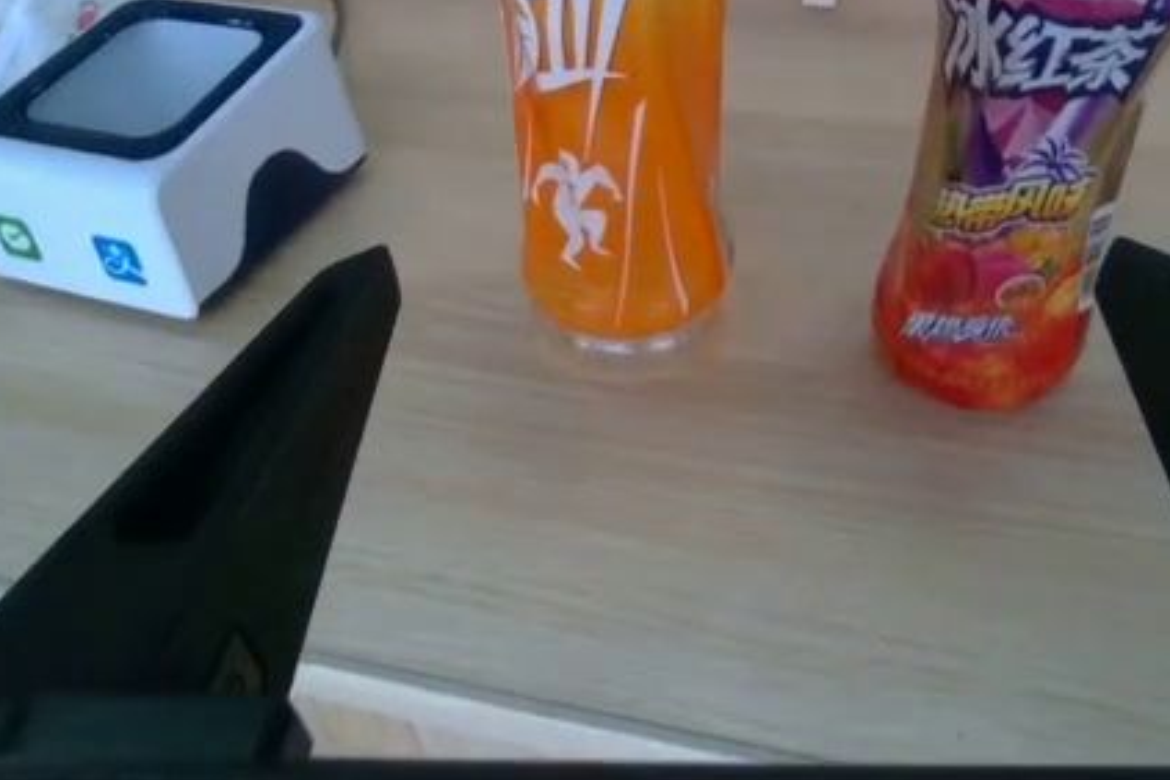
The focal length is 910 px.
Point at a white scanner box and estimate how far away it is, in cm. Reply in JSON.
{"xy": [134, 172], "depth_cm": 29.3}
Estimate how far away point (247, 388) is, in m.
0.091
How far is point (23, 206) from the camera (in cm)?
31.2
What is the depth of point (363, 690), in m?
0.230
